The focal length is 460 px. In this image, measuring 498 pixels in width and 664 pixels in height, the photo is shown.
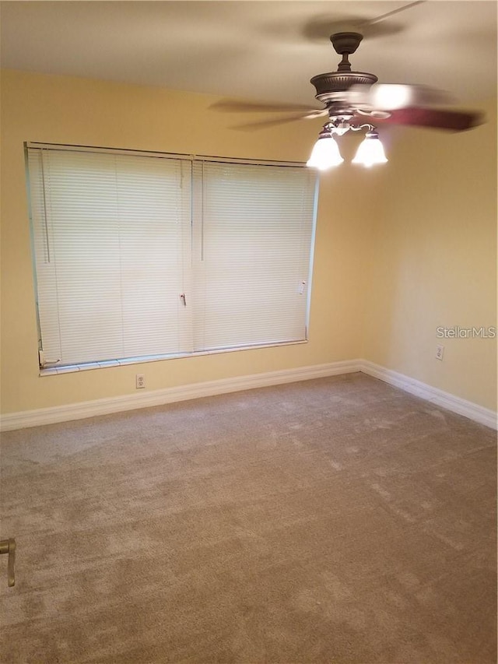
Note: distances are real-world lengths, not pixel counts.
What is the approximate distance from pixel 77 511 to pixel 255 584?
1.03m

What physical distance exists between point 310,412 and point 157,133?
2.36m

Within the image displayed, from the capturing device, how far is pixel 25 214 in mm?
2949

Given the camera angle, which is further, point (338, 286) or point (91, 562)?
point (338, 286)

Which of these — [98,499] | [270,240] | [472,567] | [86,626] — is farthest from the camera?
[270,240]

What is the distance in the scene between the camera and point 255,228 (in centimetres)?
379

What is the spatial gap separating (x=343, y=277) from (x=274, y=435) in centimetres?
181

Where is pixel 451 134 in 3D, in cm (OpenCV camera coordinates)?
(155, -151, 349)

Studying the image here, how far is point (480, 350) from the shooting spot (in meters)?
3.48

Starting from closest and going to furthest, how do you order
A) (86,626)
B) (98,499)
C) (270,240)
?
(86,626) → (98,499) → (270,240)

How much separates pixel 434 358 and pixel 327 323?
1012mm

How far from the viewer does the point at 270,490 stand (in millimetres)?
2617

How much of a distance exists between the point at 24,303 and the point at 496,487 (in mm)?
3188

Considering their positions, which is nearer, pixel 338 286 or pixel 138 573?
pixel 138 573

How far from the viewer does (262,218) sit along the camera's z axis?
12.5 feet

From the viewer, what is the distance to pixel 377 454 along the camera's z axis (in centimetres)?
302

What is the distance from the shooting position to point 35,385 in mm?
3225

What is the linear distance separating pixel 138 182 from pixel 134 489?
2.07 metres

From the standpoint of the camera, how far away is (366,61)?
239cm

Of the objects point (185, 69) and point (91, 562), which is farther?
point (185, 69)

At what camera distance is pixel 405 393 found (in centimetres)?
407

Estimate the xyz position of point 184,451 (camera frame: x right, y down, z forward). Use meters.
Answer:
(-0.42, 0.78, 2.99)

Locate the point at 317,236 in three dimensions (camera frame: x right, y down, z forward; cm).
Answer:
(61, -85, 408)
